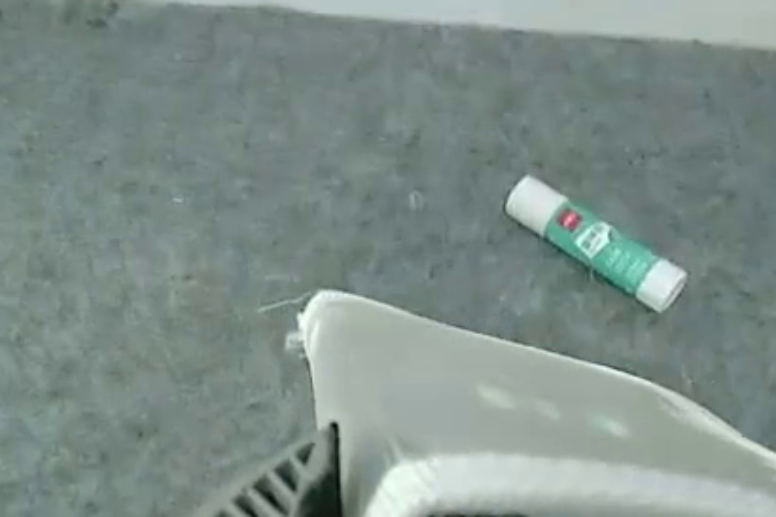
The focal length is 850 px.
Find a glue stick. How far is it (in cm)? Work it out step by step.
Position in the image: (648, 277)
Edges: (511, 191), (676, 294)
Size in the image = √((676 - 511)² + (294 - 191)²) = 195 px
Real size ≈ 7.7 cm
Depth = focal length · real size / size in the image = 850 · 7.7 / 195 = 33.6 cm
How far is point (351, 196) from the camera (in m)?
0.37
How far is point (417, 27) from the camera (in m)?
0.43
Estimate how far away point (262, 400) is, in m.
0.31
